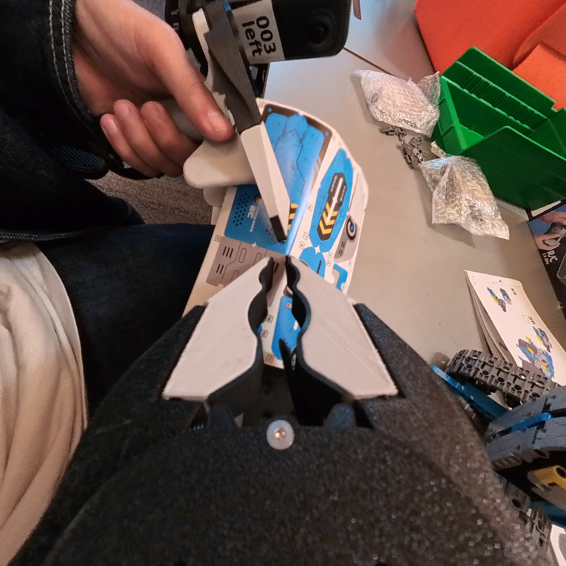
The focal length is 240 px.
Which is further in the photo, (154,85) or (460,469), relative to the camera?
(154,85)

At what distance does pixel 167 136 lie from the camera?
6.45 inches

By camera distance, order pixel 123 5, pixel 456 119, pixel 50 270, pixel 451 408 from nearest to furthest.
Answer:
1. pixel 451 408
2. pixel 123 5
3. pixel 50 270
4. pixel 456 119

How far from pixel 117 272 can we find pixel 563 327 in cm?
67.5

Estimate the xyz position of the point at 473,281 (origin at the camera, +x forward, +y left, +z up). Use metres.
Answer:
(0.354, -0.284, 0.002)

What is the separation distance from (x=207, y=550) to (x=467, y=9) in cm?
86.4

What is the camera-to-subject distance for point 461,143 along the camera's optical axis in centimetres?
39.1

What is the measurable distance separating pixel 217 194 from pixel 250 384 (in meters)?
0.15

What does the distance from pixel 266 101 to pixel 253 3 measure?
6.5 centimetres

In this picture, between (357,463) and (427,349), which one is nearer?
(357,463)

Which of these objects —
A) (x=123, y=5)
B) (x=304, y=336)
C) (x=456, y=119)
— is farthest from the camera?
(x=456, y=119)

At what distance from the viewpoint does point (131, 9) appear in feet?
0.45

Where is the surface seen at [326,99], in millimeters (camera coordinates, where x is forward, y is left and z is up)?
(388, -71, 299)

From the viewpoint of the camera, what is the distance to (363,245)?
307 millimetres

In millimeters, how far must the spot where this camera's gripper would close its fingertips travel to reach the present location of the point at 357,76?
494

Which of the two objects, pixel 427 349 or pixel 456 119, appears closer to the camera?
pixel 427 349

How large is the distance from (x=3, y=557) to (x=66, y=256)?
0.751 feet

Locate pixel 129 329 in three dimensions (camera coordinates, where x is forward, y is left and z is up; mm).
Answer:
(245, 158, -48)

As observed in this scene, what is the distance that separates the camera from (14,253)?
0.782ft

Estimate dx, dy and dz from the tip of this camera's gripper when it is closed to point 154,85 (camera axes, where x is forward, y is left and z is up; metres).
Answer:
(0.006, 0.084, 0.116)

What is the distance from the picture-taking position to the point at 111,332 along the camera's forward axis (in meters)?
0.24

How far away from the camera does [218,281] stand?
15.6 cm

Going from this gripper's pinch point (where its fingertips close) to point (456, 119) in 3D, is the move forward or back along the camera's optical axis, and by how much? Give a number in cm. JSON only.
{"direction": "forward", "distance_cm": 26.3}

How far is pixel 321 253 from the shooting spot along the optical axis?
0.573 ft

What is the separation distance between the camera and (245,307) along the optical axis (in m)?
0.09

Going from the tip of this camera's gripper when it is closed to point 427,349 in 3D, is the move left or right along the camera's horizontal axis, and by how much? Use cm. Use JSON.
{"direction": "right", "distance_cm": 17.3}

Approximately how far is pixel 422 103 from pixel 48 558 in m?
0.62
